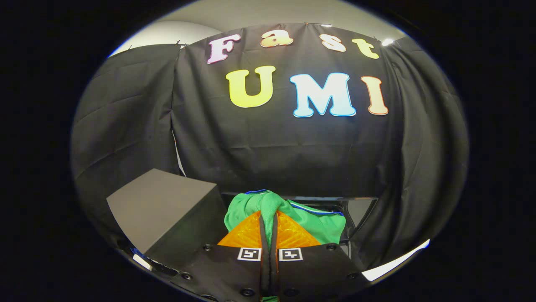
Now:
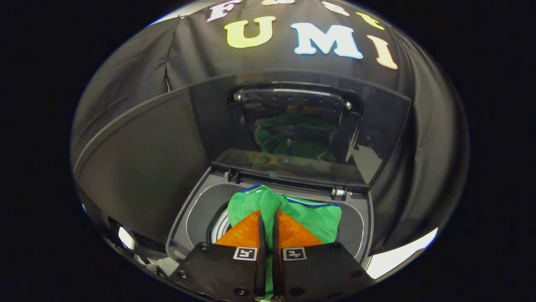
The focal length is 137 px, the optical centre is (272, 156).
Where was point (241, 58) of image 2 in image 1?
[245, 120]
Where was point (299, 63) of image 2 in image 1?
[297, 127]
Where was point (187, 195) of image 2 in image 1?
hidden
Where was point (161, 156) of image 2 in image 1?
[202, 236]
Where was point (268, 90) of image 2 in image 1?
hidden
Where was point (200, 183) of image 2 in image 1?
hidden
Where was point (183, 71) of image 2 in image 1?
[189, 125]
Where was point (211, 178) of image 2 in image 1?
hidden
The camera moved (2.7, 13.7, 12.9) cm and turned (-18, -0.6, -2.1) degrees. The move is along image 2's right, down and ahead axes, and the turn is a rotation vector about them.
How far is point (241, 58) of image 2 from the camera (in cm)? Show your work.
In image 1: (245, 120)
Lens distortion: too large to triangulate
Depth by eye ≈ 56.5 cm
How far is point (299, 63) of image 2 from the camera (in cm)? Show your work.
In image 1: (297, 127)
Lens distortion: too large to triangulate
Depth by eye ≈ 52.6 cm
